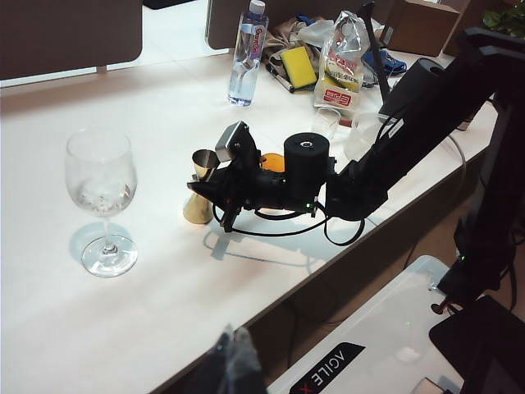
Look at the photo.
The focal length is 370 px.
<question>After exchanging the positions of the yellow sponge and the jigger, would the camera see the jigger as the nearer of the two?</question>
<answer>no</answer>
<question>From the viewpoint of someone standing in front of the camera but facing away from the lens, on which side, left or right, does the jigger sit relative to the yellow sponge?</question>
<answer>left</answer>
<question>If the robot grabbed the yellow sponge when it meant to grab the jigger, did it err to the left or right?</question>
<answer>right</answer>
